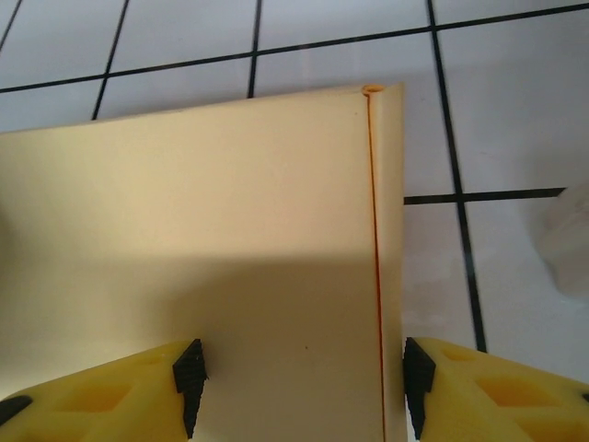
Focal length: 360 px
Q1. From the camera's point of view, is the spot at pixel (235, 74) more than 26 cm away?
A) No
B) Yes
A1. A

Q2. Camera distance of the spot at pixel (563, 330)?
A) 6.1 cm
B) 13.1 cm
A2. B

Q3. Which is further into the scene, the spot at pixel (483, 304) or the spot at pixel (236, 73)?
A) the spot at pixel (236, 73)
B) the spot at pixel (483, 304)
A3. A

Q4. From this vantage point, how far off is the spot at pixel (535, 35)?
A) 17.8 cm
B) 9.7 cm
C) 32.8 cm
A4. A

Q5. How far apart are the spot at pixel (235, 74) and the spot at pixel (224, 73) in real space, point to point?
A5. 0.7 cm

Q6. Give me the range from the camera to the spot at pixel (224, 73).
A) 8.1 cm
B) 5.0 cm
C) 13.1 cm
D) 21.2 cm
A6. D

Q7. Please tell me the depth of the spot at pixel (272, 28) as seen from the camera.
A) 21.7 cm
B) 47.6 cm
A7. A

